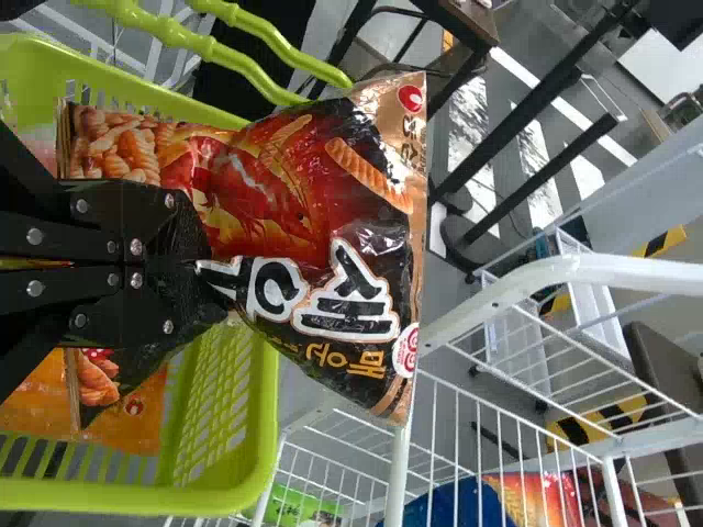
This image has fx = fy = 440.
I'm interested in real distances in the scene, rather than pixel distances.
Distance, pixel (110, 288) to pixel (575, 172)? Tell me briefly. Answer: About 4385mm apart.
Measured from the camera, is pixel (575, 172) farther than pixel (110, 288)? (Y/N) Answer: Y
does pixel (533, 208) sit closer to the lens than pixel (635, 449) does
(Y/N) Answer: N
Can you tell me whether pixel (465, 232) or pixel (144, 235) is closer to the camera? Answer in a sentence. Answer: It looks like pixel (144, 235) is nearer.
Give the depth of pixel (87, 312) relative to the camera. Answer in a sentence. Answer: Pixel (87, 312) sits about 110mm away.
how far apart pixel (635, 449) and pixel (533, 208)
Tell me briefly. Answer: Around 2845mm.
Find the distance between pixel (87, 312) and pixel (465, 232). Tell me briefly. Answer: 2295mm or so.
